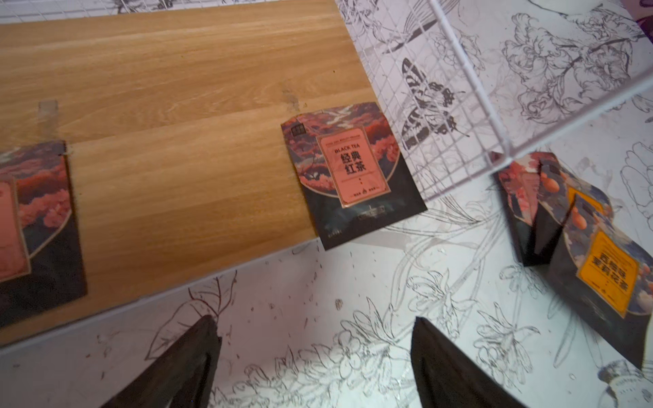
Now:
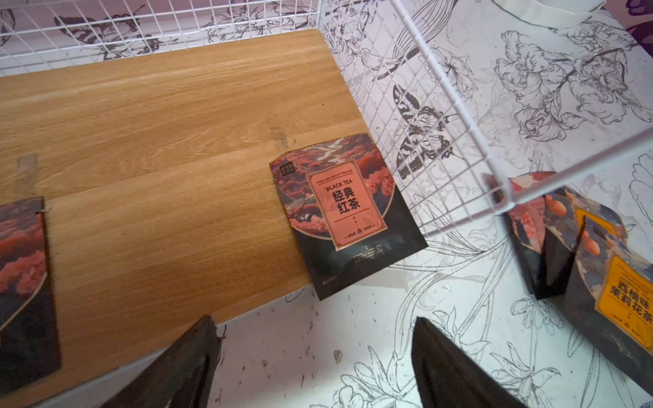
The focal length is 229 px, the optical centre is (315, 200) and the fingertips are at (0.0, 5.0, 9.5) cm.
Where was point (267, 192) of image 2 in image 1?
[278, 151]
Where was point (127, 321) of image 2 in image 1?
[146, 258]
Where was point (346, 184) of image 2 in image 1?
[354, 148]
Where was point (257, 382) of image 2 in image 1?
[265, 322]
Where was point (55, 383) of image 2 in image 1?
[83, 307]
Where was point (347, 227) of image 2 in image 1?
[353, 187]
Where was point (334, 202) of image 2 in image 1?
[341, 164]
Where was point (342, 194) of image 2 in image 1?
[350, 157]
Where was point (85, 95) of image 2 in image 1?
[102, 46]
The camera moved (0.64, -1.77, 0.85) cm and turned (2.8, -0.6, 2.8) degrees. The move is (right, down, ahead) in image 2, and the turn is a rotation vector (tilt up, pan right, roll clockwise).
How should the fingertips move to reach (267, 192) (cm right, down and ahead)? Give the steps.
In image 1: (278, 151)
Lens distortion: small, but non-square pixels can throw off triangulation
Depth: about 15.3 cm
Right of the camera = (x - centre x) * depth / focal length = (267 - 315) * 15.3 / 229 = -3.2 cm
Down from the camera = (y - centre y) * depth / focal length = (192 - 200) * 15.3 / 229 = -0.5 cm
Offset = (right, down, depth) - fingertips = (-3.2, -0.5, 15.3) - (0.0, 5.0, 9.5) = (-3.2, -5.5, 5.8) cm
Would closing now pinch that exact spot? no
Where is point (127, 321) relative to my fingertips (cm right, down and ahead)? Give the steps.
In image 1: (146, 258)
Lens distortion: small
Without the rotation = (146, 258) rotated by (-2.8, 0.6, -2.8) degrees = (151, 278)
Shift in y = 278 - 321 = -43 px
Pixels from centre = 278 - 200 = 78 px
Depth = (focal length * move down - pixels from centre * move ahead) / shift = (229 * (-1.77) - 78 * 0.85) / (-43) = (-405.33 - 66.3) / (-43) = -471.63 / (-43) = 11.0 cm
Right of the camera: about -9.1 cm
Down from the camera: about 5.5 cm
Offset = (right, down, depth) - fingertips = (-9.1, 5.5, 11.0) - (0.0, 5.0, 9.5) = (-9.1, 0.5, 1.5) cm
Would closing now pinch that exact spot? no
